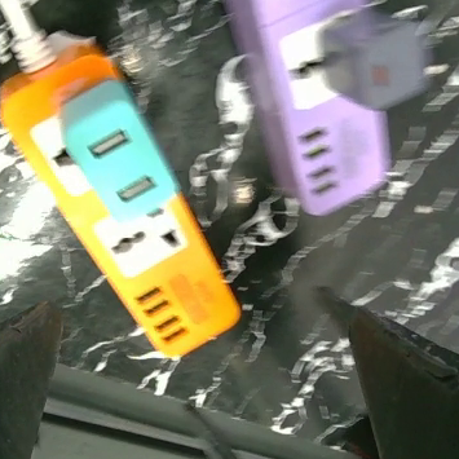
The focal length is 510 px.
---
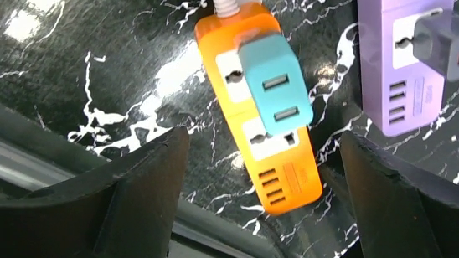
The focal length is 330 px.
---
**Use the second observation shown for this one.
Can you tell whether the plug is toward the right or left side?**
right

